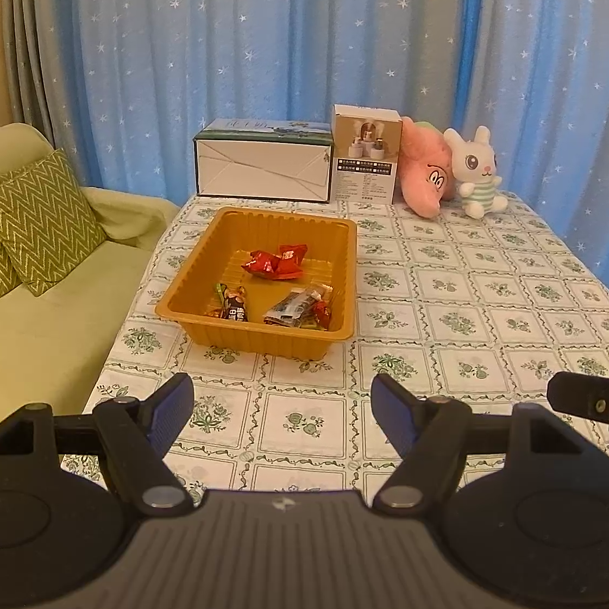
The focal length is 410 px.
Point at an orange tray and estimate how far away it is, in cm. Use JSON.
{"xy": [195, 286], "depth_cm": 50.5}
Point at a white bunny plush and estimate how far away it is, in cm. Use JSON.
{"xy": [475, 172], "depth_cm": 73.6}
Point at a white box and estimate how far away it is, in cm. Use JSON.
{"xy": [262, 169], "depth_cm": 78.2}
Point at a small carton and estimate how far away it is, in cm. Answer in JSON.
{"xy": [366, 156], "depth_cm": 76.8}
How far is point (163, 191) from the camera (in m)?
1.380
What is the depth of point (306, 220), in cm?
61.3
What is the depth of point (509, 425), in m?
0.080
